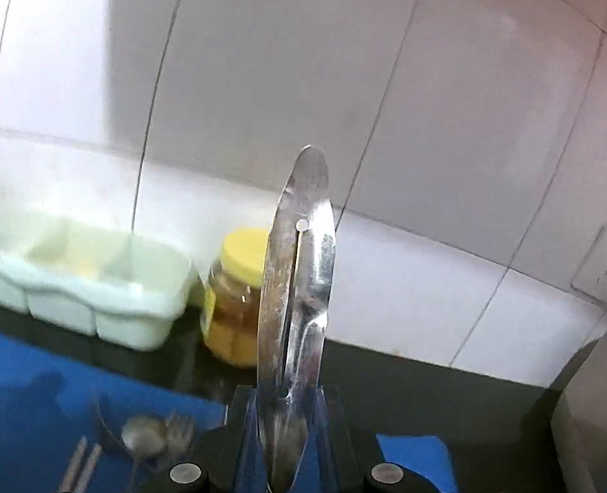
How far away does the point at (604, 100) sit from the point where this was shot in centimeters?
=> 31.8
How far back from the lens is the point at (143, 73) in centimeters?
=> 32.3
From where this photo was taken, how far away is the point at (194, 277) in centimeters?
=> 37.3
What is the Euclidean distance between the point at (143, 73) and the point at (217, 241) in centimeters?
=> 18.2
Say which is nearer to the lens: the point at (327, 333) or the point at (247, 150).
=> point at (247, 150)
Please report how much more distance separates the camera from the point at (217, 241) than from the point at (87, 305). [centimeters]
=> 8.1
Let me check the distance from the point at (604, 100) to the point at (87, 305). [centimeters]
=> 55.8
